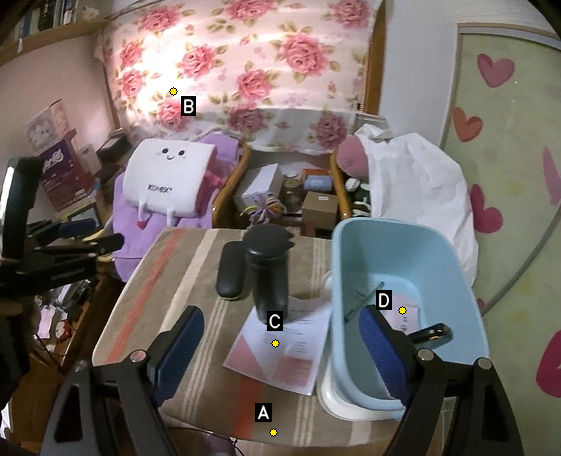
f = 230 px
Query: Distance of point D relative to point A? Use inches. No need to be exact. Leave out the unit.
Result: 13
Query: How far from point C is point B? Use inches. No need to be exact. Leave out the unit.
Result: 46
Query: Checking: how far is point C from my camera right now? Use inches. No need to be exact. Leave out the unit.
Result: 15
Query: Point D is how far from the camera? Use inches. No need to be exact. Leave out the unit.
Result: 15
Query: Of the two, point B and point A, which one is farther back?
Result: point B
